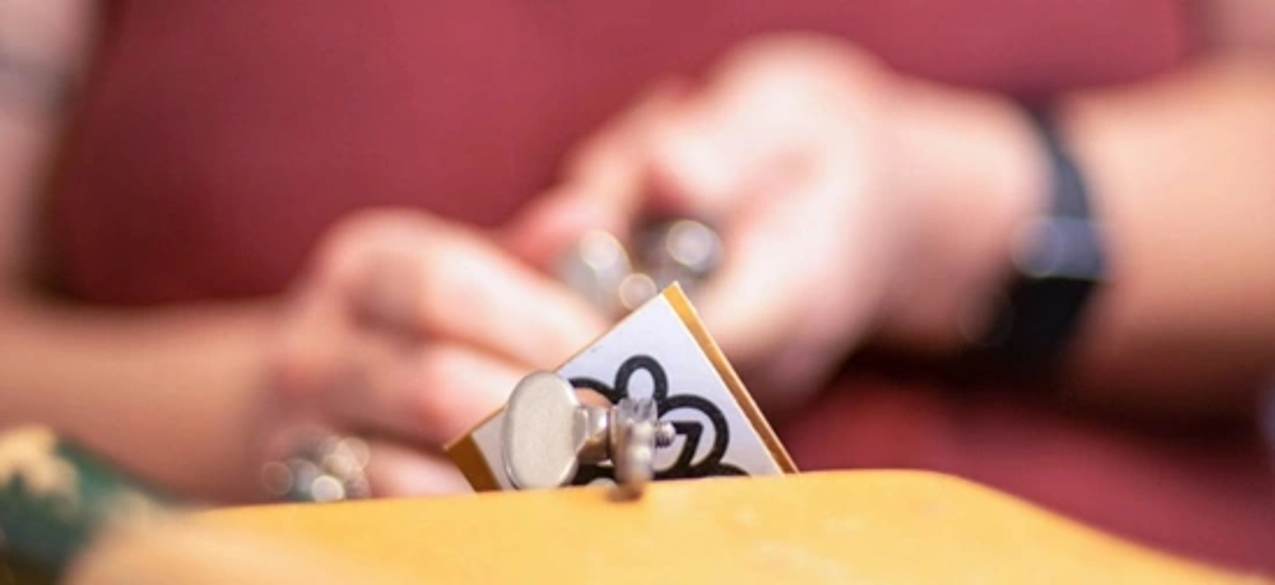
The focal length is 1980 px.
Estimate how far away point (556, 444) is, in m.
0.281
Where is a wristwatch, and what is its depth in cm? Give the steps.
Position in the image: (1048, 268)
Edge pixels: (1029, 370), (1055, 126)
Size in the image = √((1055 - 1029)² + (370 - 126)²) = 245 px
Actual size ≈ 6.5 cm
Depth = focal length · actual size / size in the image = 1980 · 6.5 / 245 = 52.5 cm
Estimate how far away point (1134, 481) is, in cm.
52.5
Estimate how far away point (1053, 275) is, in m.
0.516
